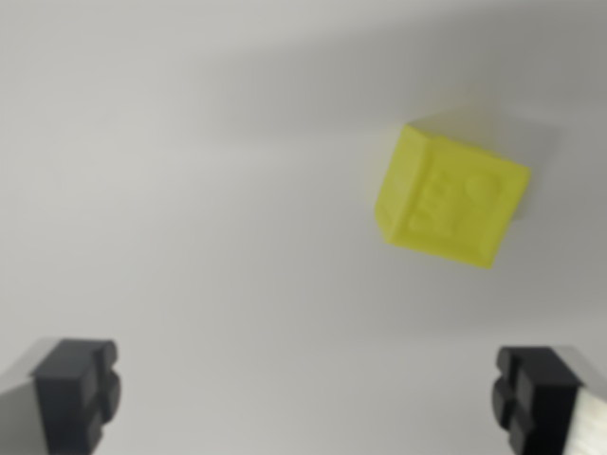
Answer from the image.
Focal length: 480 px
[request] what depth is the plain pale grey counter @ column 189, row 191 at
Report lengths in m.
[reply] 0.282 meters
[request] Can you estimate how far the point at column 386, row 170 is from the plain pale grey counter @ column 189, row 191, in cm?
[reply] 11.6 centimeters
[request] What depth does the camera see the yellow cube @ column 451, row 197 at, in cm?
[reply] 23.0 centimeters
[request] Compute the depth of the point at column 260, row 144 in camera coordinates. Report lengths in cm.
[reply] 27.4 centimeters
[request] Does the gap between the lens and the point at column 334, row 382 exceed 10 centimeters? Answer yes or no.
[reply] Yes
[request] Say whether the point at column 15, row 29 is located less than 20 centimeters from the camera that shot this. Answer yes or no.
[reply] No
